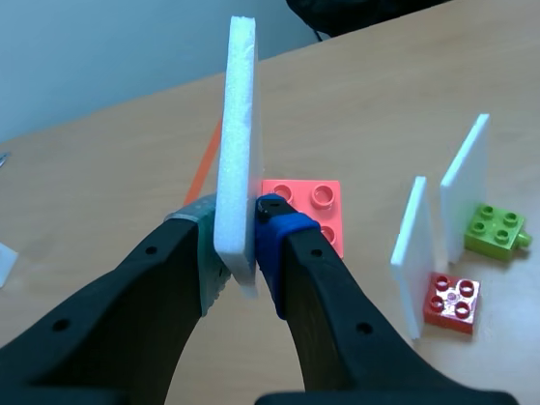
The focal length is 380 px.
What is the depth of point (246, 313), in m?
0.35
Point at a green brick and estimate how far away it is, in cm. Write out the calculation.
Pixel: (496, 234)
Edge pixels: (491, 257), (507, 210)
Size in the image = √((507 - 491)² + (257 - 210)²) = 50 px
Actual size ≈ 3.7 cm
Depth = focal length · actual size / size in the image = 380 · 3.7 / 50 = 28.1 cm
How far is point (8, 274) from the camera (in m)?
0.56
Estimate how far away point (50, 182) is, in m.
0.72
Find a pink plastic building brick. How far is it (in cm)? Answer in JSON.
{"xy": [316, 198], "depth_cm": 15.0}
